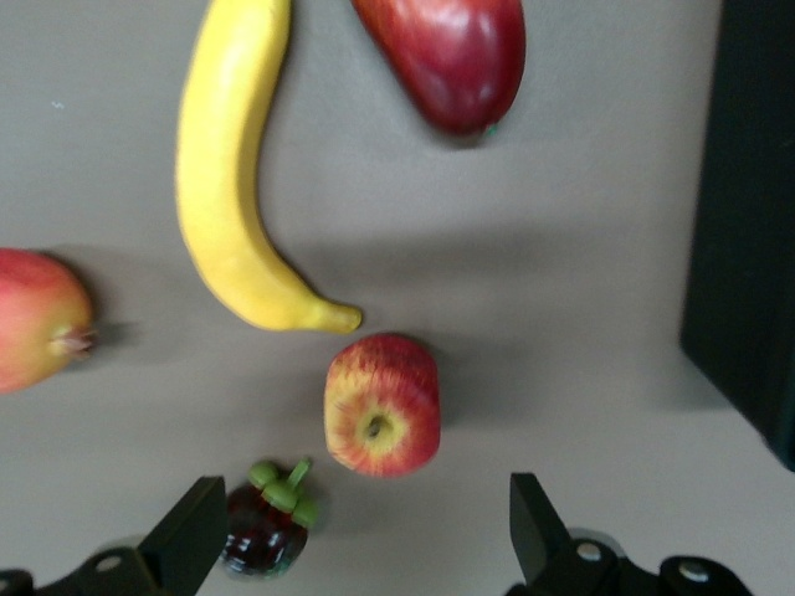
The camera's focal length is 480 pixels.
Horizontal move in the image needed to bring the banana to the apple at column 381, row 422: right.
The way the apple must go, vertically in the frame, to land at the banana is up.
